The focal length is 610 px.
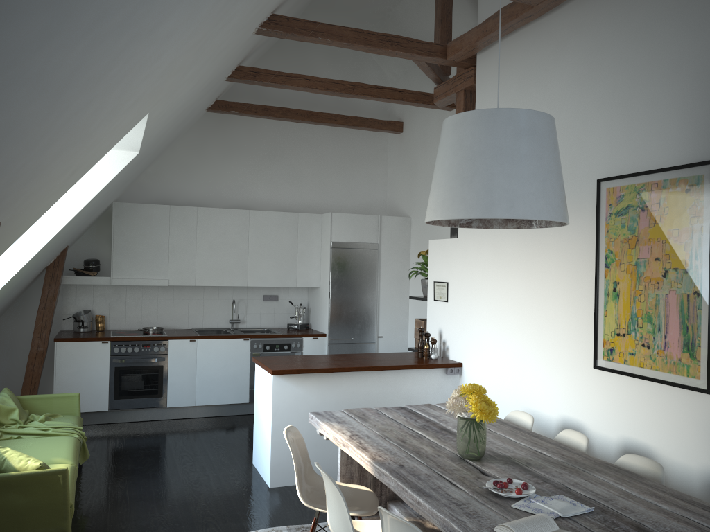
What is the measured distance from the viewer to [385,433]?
3478 millimetres

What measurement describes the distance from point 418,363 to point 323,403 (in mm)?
894

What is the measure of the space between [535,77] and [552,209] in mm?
2081

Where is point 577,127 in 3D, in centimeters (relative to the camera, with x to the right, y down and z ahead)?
(147, -91, 405)

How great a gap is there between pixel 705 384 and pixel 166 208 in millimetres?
5573

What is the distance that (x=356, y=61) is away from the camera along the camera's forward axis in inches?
324

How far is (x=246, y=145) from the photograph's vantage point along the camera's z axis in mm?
7689

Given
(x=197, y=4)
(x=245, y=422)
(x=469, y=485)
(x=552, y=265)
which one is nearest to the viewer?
(x=197, y=4)

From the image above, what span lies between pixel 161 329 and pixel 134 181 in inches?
67.1

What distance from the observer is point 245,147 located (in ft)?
25.2

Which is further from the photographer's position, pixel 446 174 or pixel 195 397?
pixel 195 397

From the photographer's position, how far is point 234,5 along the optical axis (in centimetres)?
303

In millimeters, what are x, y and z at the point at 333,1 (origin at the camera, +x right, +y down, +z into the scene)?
(-242, -3039, 7045)

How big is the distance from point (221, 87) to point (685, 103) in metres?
4.57

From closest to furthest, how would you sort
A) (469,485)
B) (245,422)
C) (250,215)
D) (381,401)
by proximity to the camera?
(469,485) → (381,401) → (245,422) → (250,215)

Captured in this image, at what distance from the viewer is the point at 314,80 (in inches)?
242

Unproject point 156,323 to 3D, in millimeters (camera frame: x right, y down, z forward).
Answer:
(-2361, 688, 7308)

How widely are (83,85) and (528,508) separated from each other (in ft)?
7.24

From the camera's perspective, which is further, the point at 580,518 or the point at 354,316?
the point at 354,316

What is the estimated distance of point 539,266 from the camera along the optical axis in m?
4.38

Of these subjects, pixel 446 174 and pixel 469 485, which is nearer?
pixel 469 485

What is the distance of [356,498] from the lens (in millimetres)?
3486

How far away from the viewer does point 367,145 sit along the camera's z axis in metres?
8.28
